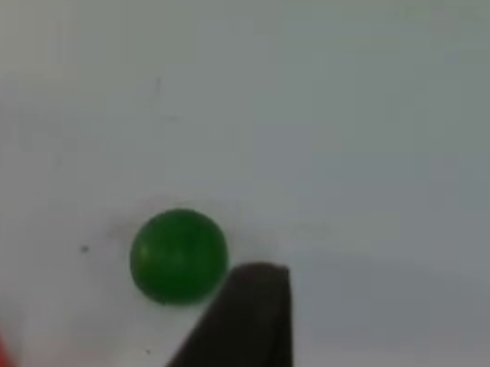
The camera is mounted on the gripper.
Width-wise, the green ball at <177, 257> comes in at 4.3 centimeters.
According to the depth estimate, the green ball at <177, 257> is 50.5 centimeters from the camera.
